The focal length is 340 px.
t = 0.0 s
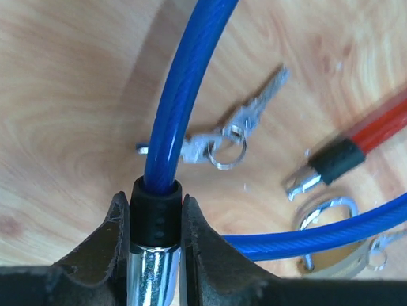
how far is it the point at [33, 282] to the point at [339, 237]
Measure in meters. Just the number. 0.167
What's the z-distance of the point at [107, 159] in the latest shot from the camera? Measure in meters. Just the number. 0.149
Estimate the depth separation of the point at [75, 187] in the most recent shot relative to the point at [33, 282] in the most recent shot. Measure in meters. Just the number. 0.115
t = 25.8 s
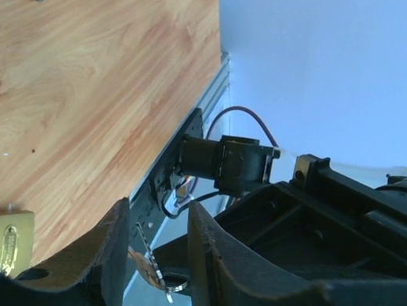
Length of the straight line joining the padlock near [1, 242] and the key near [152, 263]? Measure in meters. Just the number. 0.134
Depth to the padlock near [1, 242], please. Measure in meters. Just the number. 0.221
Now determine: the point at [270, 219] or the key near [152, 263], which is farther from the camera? point at [270, 219]
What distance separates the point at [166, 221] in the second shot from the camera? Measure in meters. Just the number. 0.553
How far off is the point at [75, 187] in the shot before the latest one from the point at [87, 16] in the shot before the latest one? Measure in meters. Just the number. 0.074
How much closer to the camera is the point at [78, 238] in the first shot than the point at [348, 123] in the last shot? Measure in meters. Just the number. 0.595
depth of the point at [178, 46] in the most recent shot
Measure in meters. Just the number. 0.500
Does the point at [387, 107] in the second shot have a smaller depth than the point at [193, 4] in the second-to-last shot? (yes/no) no
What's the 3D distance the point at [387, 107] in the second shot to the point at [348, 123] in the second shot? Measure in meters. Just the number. 0.075
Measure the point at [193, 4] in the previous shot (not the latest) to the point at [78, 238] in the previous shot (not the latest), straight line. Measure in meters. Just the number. 0.123
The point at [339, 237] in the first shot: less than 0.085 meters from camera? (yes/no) no
